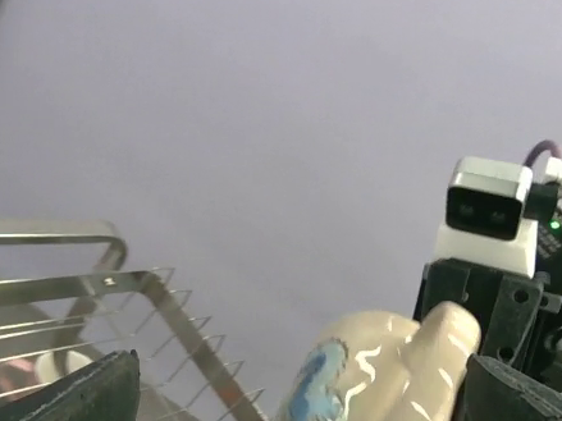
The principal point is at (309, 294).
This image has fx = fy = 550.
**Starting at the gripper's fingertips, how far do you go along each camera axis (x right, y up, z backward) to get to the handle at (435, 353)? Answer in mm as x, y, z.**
(58, -9, -96)

